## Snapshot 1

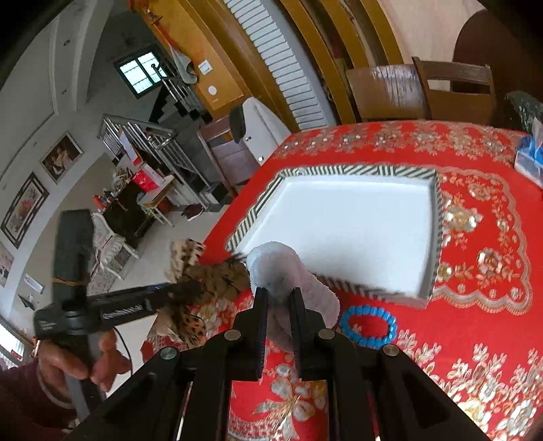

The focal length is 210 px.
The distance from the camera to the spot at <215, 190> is 2.28 metres.
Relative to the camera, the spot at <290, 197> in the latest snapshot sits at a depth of 0.44 metres.
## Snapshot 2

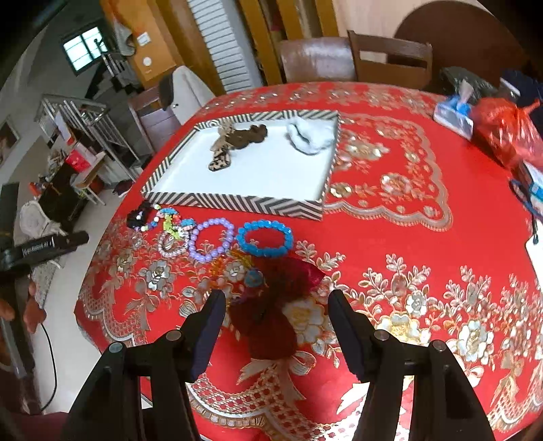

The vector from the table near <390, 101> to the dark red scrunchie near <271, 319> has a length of 0.55 metres.
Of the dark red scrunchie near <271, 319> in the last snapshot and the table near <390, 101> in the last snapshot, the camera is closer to the dark red scrunchie.
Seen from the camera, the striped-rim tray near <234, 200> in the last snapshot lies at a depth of 0.26 metres.
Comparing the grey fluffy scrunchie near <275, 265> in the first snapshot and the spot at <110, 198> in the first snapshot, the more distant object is the spot at <110, 198> in the first snapshot.
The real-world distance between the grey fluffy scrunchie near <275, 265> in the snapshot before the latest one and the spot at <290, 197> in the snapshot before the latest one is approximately 0.33 metres.
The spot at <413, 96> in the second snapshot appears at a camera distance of 0.39 metres.
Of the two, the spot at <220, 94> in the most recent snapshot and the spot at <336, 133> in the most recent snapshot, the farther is the spot at <220, 94> in the most recent snapshot.
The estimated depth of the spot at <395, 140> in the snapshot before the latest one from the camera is 0.41 metres.
